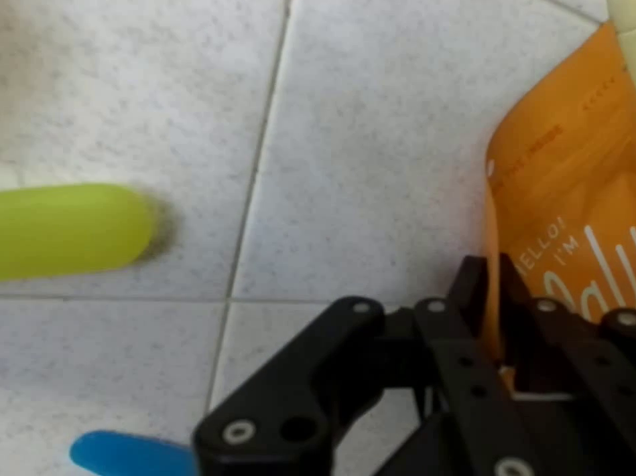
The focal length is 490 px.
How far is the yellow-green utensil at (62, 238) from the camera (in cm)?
11.6
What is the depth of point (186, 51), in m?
0.115
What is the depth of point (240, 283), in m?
0.145
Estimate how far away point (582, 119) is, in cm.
16.5
